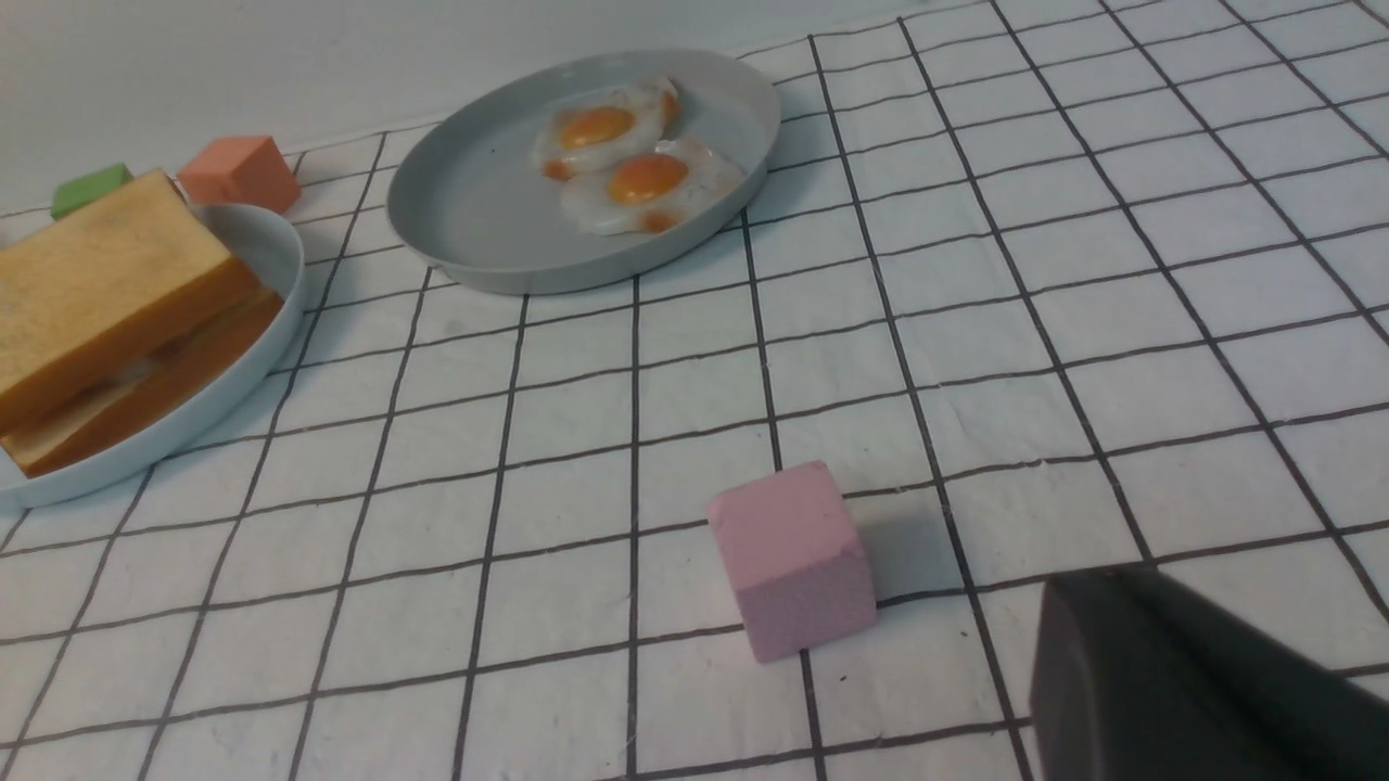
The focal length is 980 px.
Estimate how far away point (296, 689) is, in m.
0.29
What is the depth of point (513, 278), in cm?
40.0
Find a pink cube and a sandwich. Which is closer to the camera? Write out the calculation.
Pink cube: pixel (791, 554), depth ~ 24.7 cm
Sandwich: pixel (110, 294), depth ~ 39.4 cm
Compare the depths: 24.7 < 39.4
Closer: pink cube
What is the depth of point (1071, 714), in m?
0.09
